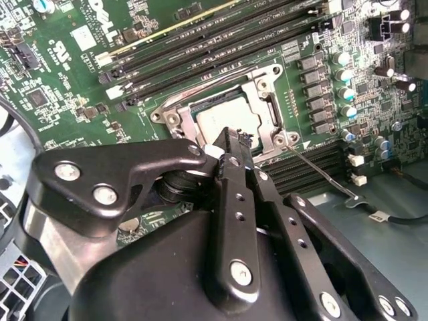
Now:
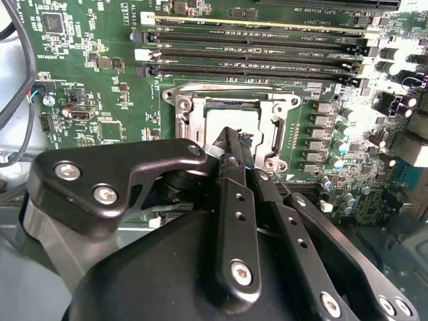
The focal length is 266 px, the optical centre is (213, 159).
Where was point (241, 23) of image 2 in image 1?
[185, 23]
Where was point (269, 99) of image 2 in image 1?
[249, 79]
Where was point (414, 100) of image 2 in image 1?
[406, 11]
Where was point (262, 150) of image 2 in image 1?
[265, 130]
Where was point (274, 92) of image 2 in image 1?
[252, 70]
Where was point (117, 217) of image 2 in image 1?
on the gripper
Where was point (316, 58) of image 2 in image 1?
[279, 18]
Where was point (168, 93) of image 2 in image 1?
[156, 115]
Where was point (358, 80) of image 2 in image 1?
[330, 20]
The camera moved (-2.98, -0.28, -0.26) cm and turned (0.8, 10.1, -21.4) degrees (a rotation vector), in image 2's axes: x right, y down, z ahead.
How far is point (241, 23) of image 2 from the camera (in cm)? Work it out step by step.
Match in image 1: (185, 23)
Lens distortion: small
Without the rotation = (185, 23) rotated by (-0.8, -10.1, 21.4) degrees = (190, 16)
Parallax in x = 190 - 241 = -51 px
Pixels from centre = 190 - 213 = -23 px
Depth = (focal length · move right - pixels from centre · move ahead) / parallax = (266 · (-2.98) - (-23) · (-0.26)) / (-51) = (-792.68 - 5.98) / (-51) = -798.66 / (-51) = 15.7 cm
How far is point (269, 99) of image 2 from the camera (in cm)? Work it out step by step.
Match in image 1: (249, 79)
Lens distortion: small
Without the rotation = (249, 79) rotated by (-0.8, -10.1, 21.4) degrees = (228, 94)
Parallax in x = 228 - 269 = -41 px
Pixels from centre = 228 - 213 = 15 px
Depth = (focal length · move right - pixels from centre · move ahead) / parallax = (266 · (-2.98) - 15 · (-0.26)) / (-41) = (-792.68 - (-3.9)) / (-41) = -788.78 / (-41) = 19.2 cm
